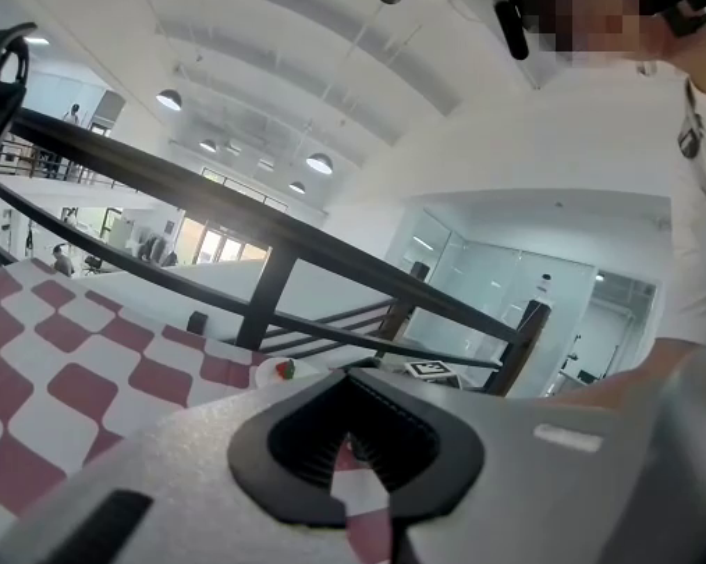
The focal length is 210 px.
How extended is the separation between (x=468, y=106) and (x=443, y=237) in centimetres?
272.0

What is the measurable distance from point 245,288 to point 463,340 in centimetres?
395.5

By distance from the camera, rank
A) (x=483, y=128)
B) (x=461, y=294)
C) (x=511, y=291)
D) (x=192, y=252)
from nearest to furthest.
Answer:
(x=483, y=128), (x=511, y=291), (x=461, y=294), (x=192, y=252)

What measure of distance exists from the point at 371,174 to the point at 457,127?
98.95 inches

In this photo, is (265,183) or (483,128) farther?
(265,183)

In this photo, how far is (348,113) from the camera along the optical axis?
3.781 meters

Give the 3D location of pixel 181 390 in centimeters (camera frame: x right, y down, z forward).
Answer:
(-25.6, 16.9, 24.5)

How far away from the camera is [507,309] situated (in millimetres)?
3380

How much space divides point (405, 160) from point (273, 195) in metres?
4.576

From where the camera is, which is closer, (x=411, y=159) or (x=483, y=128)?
(x=483, y=128)

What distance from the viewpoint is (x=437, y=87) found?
2.558 meters

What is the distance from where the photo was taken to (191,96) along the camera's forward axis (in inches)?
144.40

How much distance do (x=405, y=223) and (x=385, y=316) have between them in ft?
6.357

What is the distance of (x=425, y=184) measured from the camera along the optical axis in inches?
116.22

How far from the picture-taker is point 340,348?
99.75 inches

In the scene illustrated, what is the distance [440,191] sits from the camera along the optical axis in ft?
8.629

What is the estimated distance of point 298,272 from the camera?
2.073 meters

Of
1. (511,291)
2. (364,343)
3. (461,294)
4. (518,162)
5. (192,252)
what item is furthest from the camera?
(192,252)

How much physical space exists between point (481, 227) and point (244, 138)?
7.162m

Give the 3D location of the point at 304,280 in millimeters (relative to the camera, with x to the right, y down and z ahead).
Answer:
(-500, -13, 2128)

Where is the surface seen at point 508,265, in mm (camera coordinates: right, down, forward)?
(3014, -295, 3594)

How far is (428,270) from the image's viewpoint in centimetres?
272.9

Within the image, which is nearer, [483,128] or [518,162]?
[518,162]
